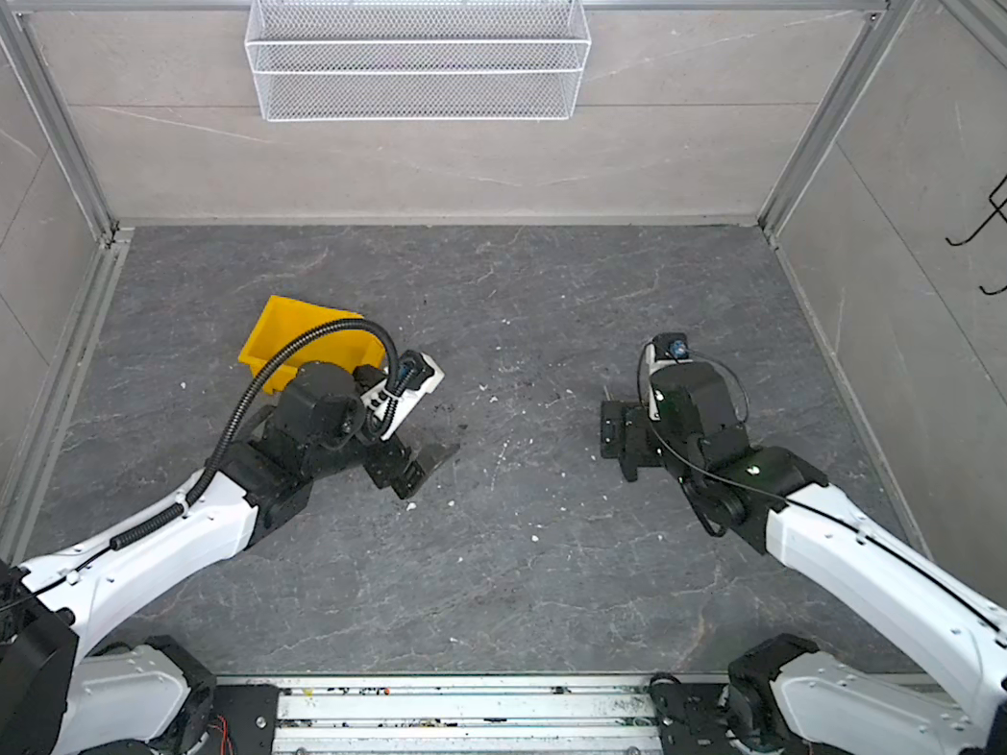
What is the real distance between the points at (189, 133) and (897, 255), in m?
1.062
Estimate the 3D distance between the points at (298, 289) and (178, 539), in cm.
64.6
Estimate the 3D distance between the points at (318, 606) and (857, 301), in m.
0.925
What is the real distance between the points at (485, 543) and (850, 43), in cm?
87.7
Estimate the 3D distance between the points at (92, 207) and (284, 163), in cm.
35.3
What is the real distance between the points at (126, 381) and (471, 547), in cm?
54.9
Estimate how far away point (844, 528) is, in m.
0.534
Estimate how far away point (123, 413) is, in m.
0.996
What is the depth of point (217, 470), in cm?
59.8
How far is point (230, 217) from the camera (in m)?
1.272
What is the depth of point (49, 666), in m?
0.410
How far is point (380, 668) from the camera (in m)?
0.789
